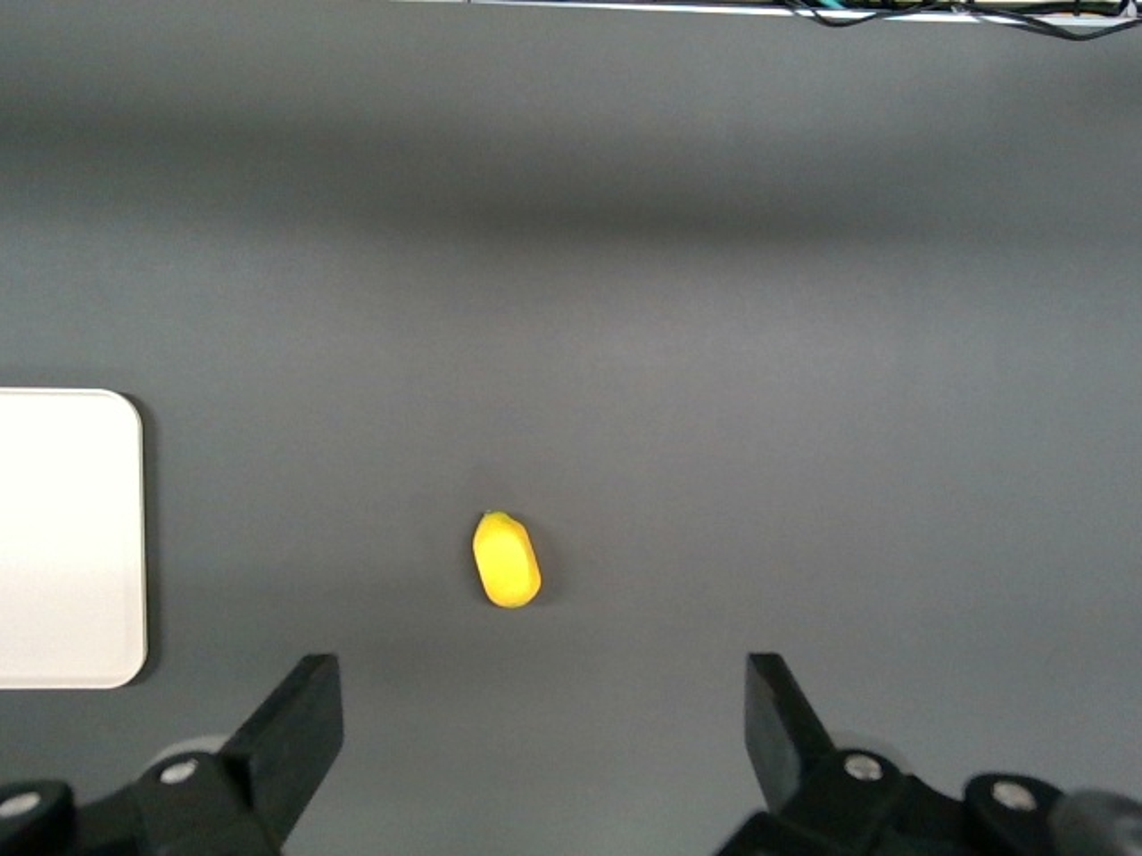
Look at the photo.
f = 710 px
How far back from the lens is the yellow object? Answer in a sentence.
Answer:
The camera sees the yellow object at a depth of 22 in.
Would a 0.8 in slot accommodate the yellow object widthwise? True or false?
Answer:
False.
